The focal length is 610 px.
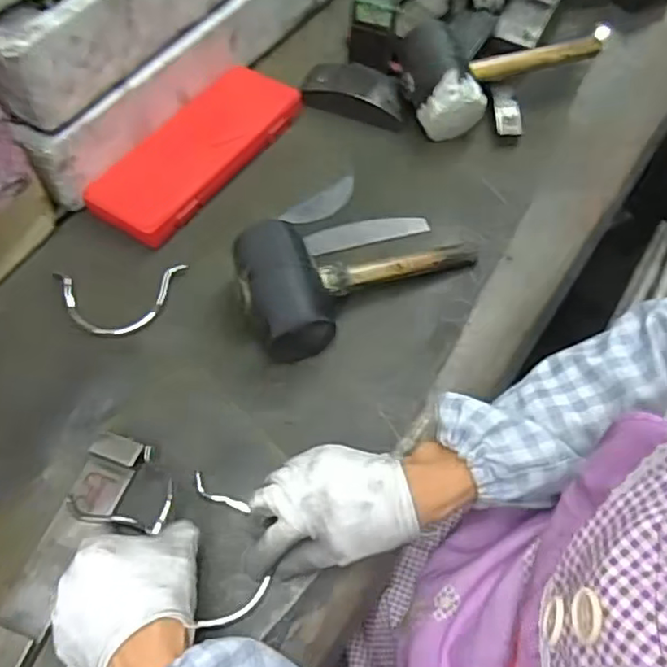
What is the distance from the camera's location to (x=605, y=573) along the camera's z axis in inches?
9.02

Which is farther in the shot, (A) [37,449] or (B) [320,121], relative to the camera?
(B) [320,121]

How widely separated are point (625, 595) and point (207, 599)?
322mm

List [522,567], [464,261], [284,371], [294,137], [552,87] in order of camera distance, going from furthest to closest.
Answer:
[552,87], [294,137], [464,261], [284,371], [522,567]

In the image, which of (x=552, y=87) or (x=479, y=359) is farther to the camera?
(x=552, y=87)

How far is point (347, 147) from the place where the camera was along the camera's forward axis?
0.702 meters

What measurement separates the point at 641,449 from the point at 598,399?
0.432ft

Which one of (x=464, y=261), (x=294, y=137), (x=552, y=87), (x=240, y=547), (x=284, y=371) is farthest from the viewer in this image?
(x=552, y=87)

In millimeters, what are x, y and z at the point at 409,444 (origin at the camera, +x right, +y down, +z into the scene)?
(65, 95, 527)

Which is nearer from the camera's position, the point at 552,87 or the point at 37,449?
the point at 37,449

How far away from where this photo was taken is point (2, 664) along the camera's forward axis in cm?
41.3

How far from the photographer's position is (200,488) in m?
0.483

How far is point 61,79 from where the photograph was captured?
21.25 inches

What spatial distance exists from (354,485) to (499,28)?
62.6 centimetres

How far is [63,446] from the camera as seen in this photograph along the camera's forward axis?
0.503m

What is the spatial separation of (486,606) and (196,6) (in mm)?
626

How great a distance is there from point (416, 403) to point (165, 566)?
0.255m

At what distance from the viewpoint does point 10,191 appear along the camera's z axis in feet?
1.707

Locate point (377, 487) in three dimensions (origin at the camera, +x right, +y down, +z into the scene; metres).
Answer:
(0.031, 0.107, 0.425)

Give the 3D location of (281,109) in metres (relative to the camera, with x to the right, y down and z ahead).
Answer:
(-0.060, -0.255, 0.697)

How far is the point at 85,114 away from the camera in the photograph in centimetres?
58.1

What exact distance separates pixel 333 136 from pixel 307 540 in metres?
0.462

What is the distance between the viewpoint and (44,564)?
0.455m
